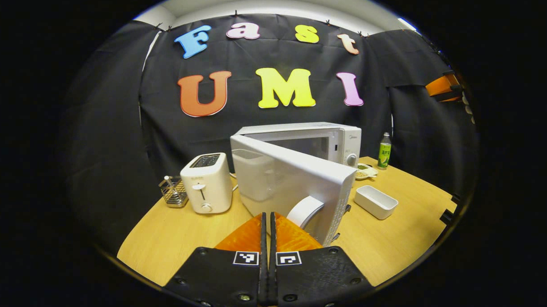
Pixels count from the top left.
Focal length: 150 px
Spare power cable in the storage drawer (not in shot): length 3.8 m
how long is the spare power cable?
The spare power cable is 3.8 m long.

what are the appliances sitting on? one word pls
Table

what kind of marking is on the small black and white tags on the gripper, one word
Fiducial

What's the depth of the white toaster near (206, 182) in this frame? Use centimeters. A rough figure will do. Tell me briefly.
From the viewpoint of this photo, the white toaster near (206, 182) is 33 centimetres away.

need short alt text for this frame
Gripper facing an open white microwave

